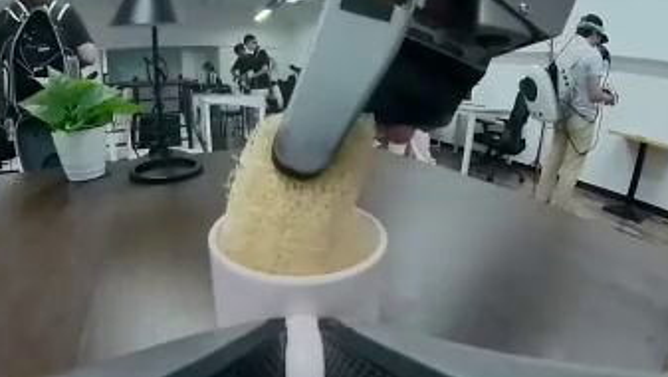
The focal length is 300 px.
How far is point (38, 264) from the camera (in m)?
0.240
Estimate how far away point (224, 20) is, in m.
4.088
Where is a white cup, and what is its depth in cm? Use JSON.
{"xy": [246, 294], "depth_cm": 11.1}
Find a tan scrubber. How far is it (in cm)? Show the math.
Location: (282, 227)
Edge pixels: (231, 194), (358, 197)
Size in the image = sqrt((358 - 231)**2 + (197 - 194)**2) = 127 px
Actual size ~ 5.5 cm
Depth = focal length * actual size / size in the image = 300 * 5.5 / 127 = 13.0 cm
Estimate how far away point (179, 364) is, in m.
0.067
